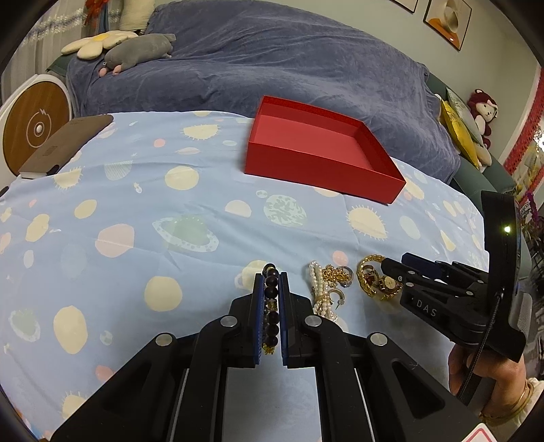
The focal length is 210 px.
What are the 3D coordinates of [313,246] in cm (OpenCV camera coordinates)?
(4.4, 1.9, 22.4)

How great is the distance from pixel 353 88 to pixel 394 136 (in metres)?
0.380

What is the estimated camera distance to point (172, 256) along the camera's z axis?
0.179 meters

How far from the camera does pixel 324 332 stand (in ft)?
0.217

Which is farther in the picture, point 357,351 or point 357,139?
point 357,139

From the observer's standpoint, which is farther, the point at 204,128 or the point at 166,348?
the point at 204,128

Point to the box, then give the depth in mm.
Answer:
(323, 163), 259 mm

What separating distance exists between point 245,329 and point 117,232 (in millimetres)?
188

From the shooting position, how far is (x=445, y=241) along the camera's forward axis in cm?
29.4

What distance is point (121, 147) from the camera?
0.853 feet

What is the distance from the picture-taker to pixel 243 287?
0.583 feet

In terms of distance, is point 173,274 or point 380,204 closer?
point 173,274

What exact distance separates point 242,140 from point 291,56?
3.149 feet

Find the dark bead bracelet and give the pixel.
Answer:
[271, 306]

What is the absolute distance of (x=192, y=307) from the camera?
0.508 feet

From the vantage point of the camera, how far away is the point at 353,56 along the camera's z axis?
89.2 centimetres

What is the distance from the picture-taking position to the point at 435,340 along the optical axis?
6.77 inches

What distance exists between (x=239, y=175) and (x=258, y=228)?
0.304 ft

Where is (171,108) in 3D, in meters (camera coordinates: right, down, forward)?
(-0.419, -0.495, 0.697)
